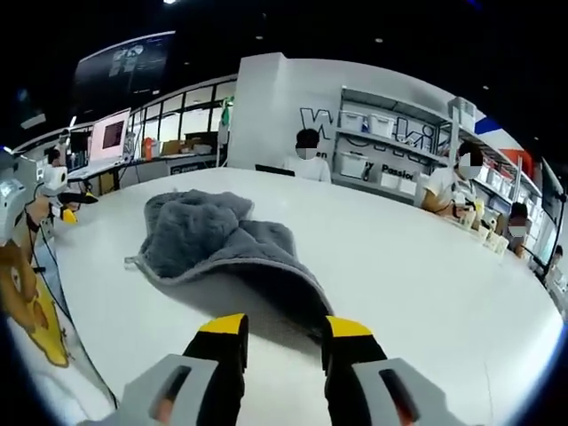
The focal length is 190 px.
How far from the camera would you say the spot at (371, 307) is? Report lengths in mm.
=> 223
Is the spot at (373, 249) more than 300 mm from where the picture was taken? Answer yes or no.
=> yes
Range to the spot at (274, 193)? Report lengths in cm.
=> 70.8
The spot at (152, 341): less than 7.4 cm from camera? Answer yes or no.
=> no
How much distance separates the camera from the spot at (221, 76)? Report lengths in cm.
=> 278.6
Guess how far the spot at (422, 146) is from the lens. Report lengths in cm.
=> 198.5
